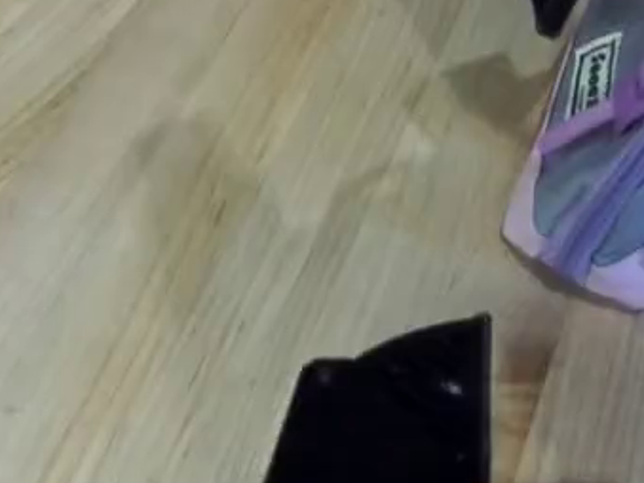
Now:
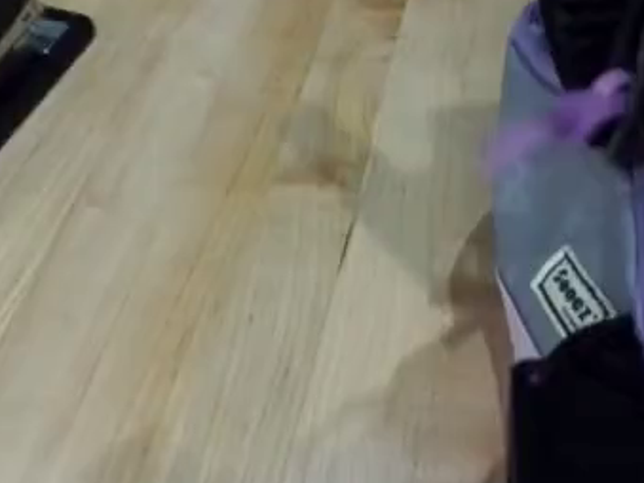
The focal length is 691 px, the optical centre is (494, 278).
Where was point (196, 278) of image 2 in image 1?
out of view
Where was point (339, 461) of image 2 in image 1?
[444, 151]
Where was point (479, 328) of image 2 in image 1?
hidden
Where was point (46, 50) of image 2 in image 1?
out of view
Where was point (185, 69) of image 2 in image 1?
out of view
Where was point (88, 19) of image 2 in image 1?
out of view
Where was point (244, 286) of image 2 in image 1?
out of view
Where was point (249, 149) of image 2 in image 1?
out of view
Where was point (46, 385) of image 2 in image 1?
[189, 26]
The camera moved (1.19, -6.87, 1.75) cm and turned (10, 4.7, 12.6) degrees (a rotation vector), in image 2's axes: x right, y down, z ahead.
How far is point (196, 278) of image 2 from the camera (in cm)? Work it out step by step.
Same point in image 1: out of view, so can't triangulate
Estimated depth: about 32.5 cm
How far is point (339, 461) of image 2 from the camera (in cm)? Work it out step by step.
Same point in image 1: (444, 151)
Lens distortion: small
With the camera's turn undone = (444, 151) rotated by (-10, -4.7, -12.6) degrees = (375, 291)
Shift in y = 291 - 461 = -170 px
Pixels from centre = 291 - 278 = 13 px
Depth = (focal length * move down - pixels from centre * move ahead) / shift = (691 * (-6.87) - 13 * 1.75) / (-170) = (-4747.17 - 22.75) / (-170) = -4769.92 / (-170) = 28.1 cm
